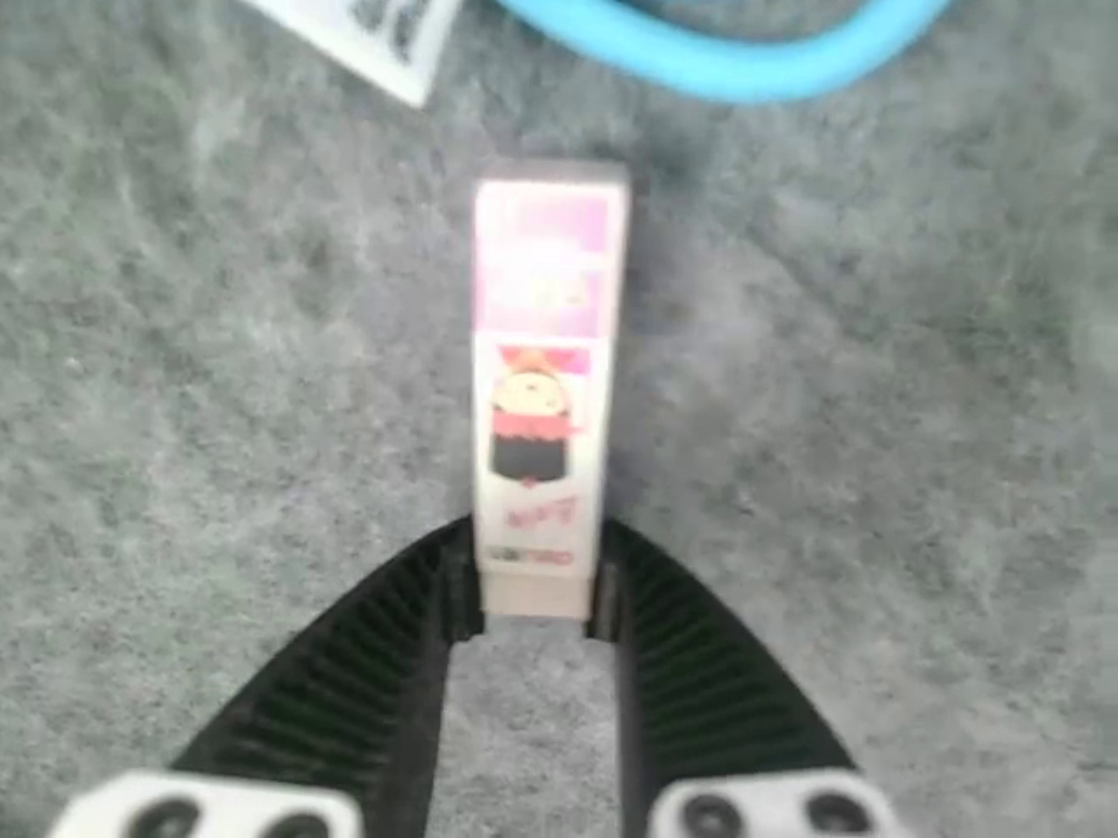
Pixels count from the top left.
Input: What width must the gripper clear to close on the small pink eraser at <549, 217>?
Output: 16 mm
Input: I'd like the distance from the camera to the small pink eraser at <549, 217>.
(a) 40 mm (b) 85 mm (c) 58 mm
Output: (b)
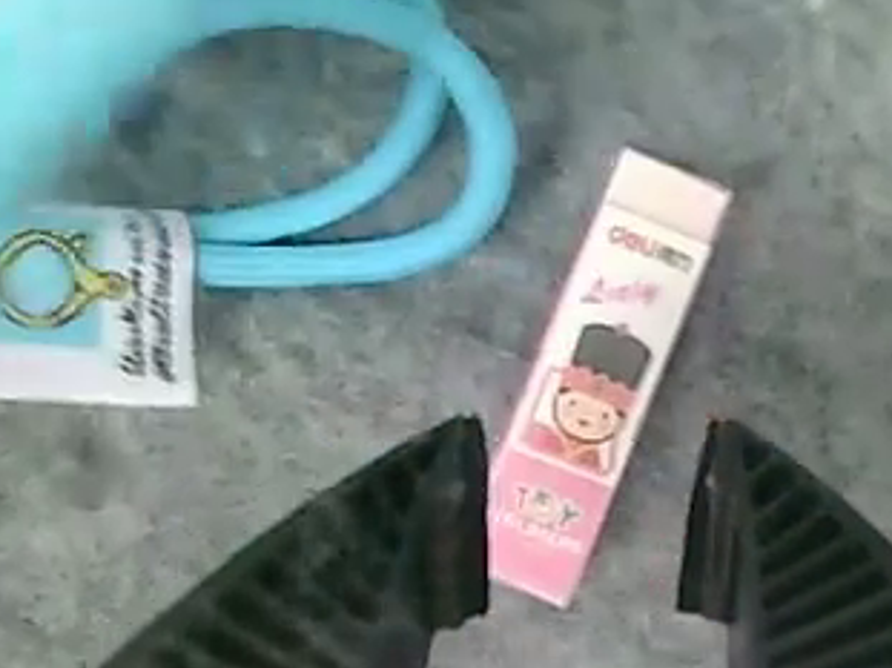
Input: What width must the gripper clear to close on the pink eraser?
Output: 16 mm
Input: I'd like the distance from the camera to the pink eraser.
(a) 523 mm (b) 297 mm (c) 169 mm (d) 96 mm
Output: (c)
